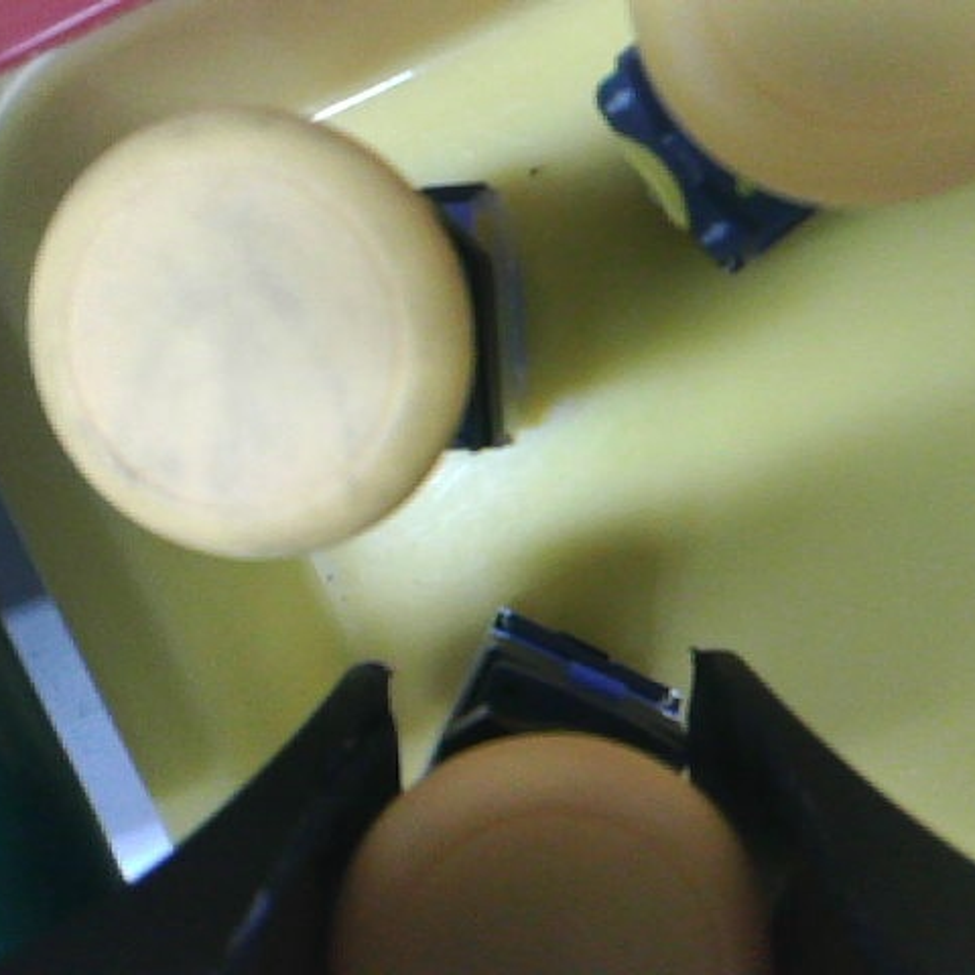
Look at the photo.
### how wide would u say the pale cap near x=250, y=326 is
About 3.9 centimetres across.

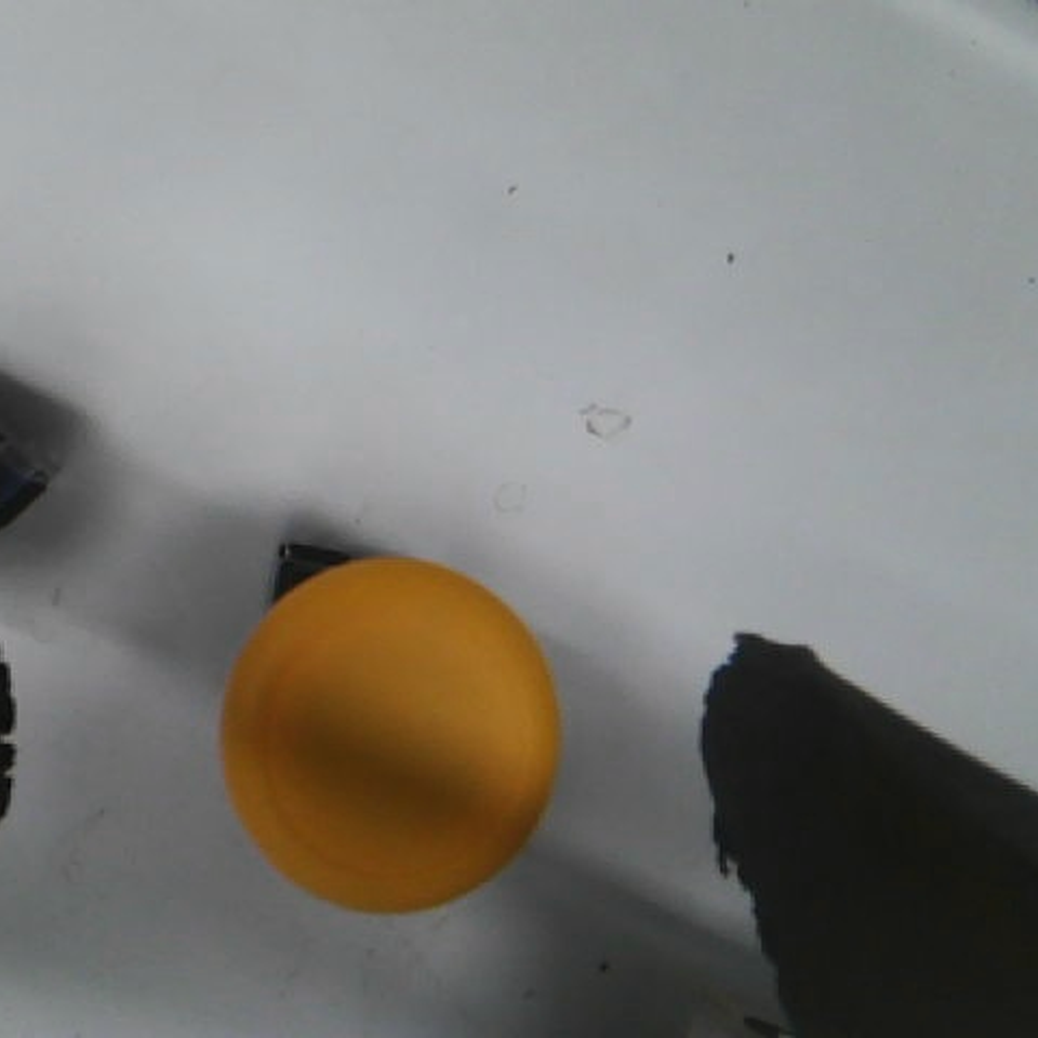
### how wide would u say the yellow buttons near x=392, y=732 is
About 3.8 centimetres across.

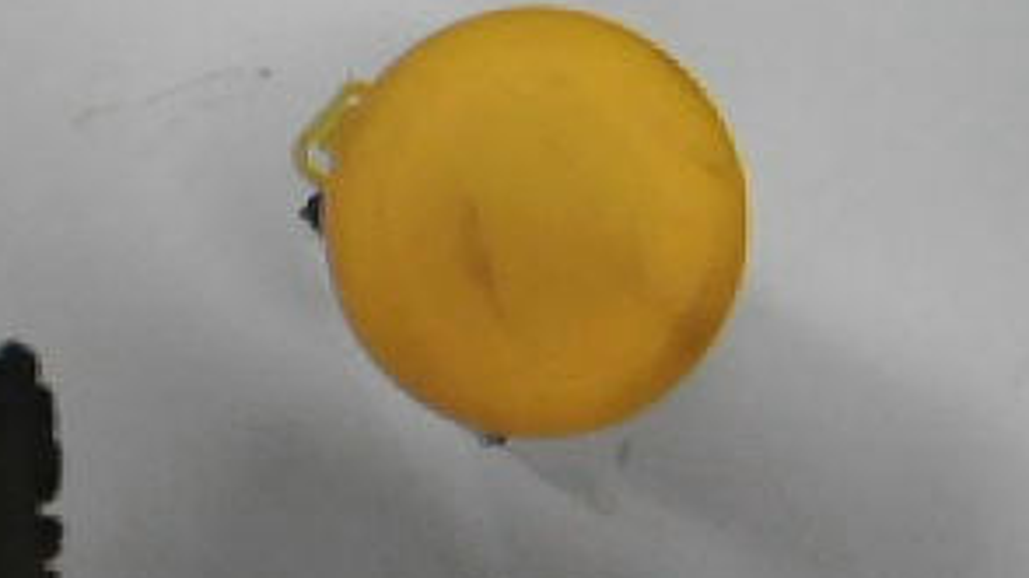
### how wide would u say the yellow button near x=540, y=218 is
About 3.9 centimetres across.

